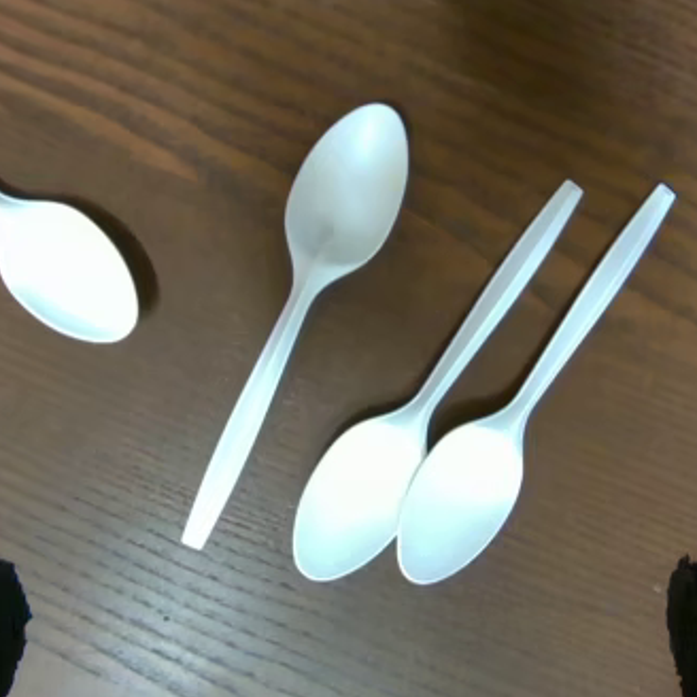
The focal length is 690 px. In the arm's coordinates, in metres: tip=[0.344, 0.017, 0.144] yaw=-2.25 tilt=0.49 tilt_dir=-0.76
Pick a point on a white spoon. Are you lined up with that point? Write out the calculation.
White spoon: pixel (468, 481)
Going straight down, the gripper lands at: (316, 466)
Offset right in the picture ≈ 0.053 m
Offset up in the picture ≈ -0.005 m
Picture right, in the arm's axes = (cos(yaw), sin(yaw)) = (cos(-2.25), sin(-2.25)) = (-0.628, -0.778)
Picture up, in the arm's axes = (-sin(yaw), cos(yaw)) = (0.778, -0.628)
Move = offset right × picture right + offset up × picture up = 0.053 × (-0.628, -0.778) + (-0.005) × (0.778, -0.628) = (-0.037, -0.038) m
Goal = tip + move = (0.344, 0.017) + (-0.037, -0.038) = (0.307, -0.021) m
Length of the move = √((-0.037)² + (-0.038)²) = 0.053 m
Lined up (within 0.02 m)? 0.053 ≥ 0.02, so no
